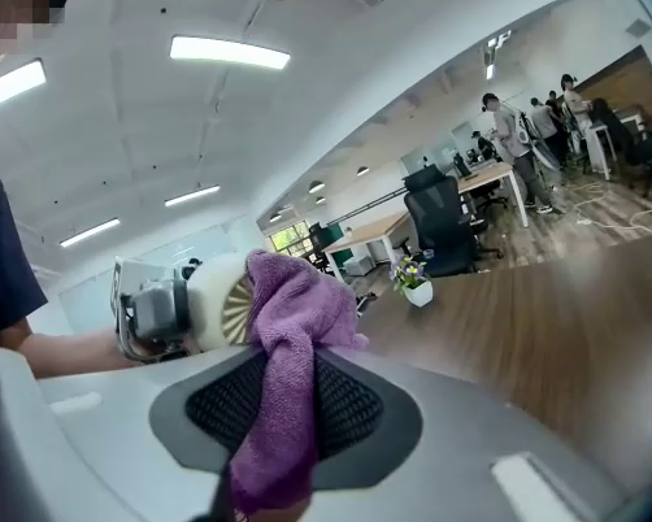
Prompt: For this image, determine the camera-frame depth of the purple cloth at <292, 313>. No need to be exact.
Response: 10 centimetres

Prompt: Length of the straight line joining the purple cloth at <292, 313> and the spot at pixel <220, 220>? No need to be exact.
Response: 568 centimetres

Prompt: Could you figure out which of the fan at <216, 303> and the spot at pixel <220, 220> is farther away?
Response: the spot at pixel <220, 220>

